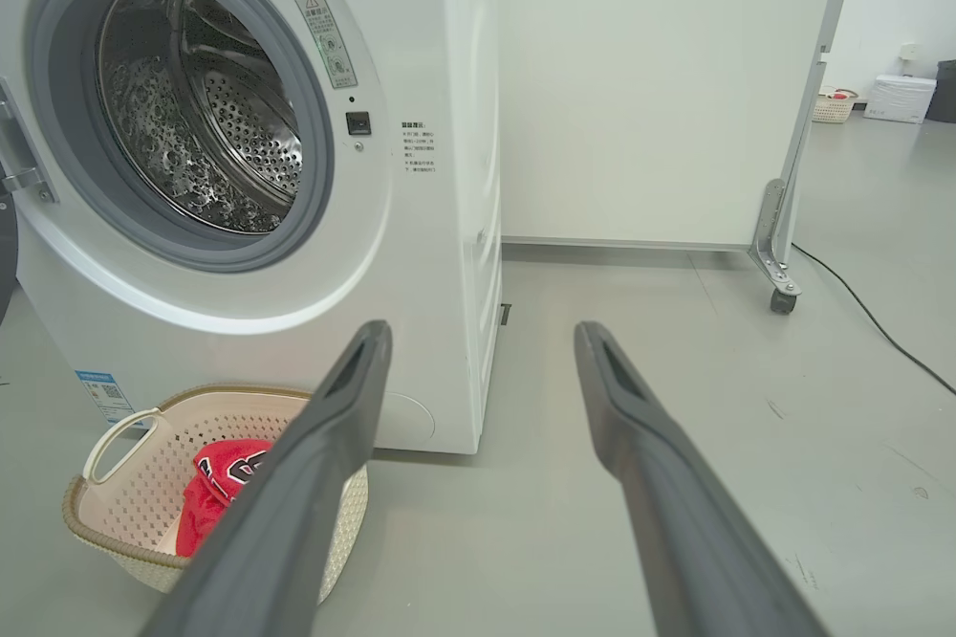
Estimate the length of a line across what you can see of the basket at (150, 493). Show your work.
True size ≈ 21.7 cm
Edge pixels: (107, 553), (228, 386)
Size in pixels = √((228 - 107)² + (553 - 386)²) = 206 px
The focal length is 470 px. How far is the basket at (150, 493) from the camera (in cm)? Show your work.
Distance = focal length · true size / size in pixels = 470 · 21.7 / 206 = 49.5 cm
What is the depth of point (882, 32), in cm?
260.8
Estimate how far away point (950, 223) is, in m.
1.276
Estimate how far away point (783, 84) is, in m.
0.855
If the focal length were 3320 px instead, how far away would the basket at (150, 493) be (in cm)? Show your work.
Distance = focal length · true size / size in pixels = 3320 · 21.7 / 206 = 349.7 cm
